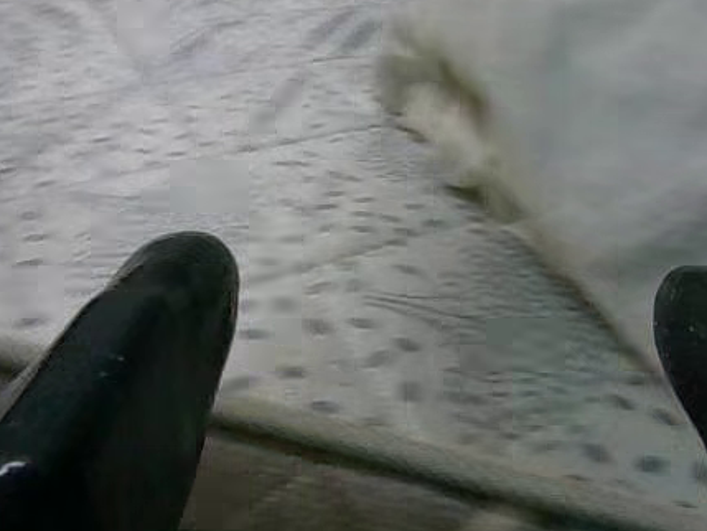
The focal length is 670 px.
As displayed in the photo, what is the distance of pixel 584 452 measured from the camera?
0.20m

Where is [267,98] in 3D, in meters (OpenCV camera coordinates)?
(-0.050, -0.100, 0.398)

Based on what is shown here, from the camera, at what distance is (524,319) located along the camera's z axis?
0.822ft

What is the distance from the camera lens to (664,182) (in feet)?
0.68

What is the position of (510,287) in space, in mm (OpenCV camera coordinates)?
(63, 9, 265)

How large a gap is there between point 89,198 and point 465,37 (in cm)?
18.0

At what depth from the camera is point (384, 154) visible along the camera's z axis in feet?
1.15

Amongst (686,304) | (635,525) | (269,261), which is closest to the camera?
(686,304)

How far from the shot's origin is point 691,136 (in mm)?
203

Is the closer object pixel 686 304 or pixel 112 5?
pixel 686 304

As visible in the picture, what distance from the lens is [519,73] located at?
0.26 m

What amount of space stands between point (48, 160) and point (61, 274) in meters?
0.09

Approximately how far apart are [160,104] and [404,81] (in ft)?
0.46

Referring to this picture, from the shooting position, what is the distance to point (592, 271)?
0.23 meters

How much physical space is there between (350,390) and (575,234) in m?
0.10

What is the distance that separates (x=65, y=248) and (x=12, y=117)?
13.3 cm

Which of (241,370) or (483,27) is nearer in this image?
(241,370)

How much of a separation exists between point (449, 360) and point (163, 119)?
0.23 metres

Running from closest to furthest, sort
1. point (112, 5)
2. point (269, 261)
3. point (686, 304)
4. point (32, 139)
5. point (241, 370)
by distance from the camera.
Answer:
point (686, 304), point (241, 370), point (269, 261), point (32, 139), point (112, 5)

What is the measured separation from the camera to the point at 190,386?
8.5cm

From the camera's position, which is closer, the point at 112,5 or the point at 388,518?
the point at 388,518

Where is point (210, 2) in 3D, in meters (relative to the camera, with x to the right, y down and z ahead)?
(-0.115, -0.212, 0.540)

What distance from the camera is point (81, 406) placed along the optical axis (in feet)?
0.21
